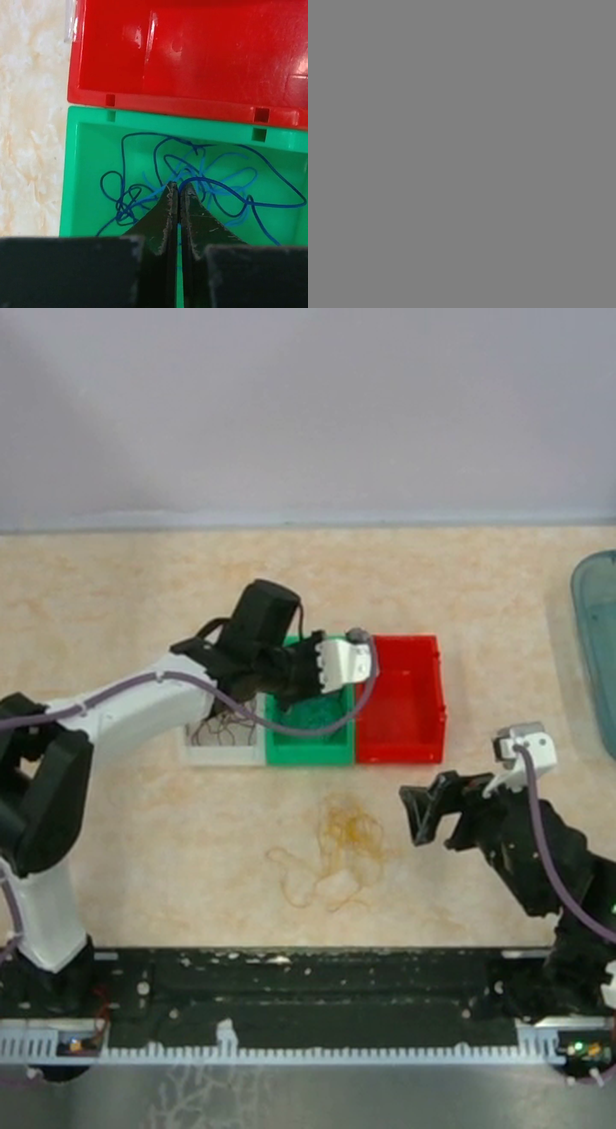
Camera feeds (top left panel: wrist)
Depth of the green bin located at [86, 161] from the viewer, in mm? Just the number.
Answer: 196
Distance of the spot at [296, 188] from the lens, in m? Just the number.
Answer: 0.194
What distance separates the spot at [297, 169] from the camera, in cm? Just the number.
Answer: 19.2
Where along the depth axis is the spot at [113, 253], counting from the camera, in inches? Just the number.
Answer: 1.3
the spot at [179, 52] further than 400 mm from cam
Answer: Nope.
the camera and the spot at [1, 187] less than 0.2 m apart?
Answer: Nope.
